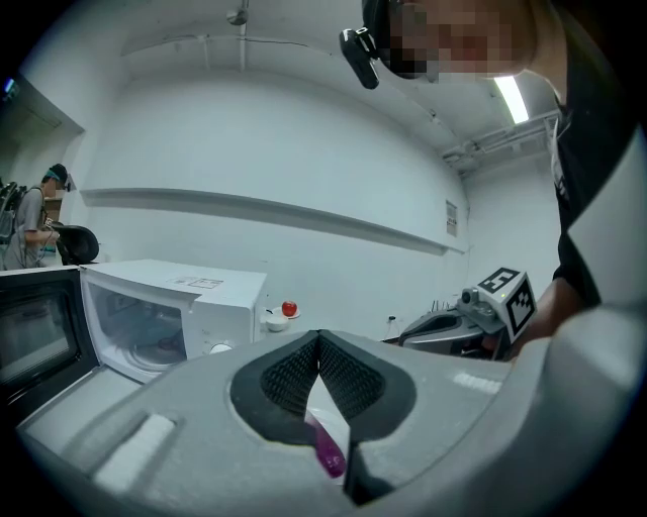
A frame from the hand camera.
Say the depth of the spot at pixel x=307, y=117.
1.18 m.
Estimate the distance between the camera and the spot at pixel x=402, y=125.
1.59 m.
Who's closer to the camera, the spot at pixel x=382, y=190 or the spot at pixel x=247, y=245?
The spot at pixel x=247, y=245.
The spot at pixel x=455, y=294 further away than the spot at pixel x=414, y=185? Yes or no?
Yes.
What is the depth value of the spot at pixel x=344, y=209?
1.34 m.
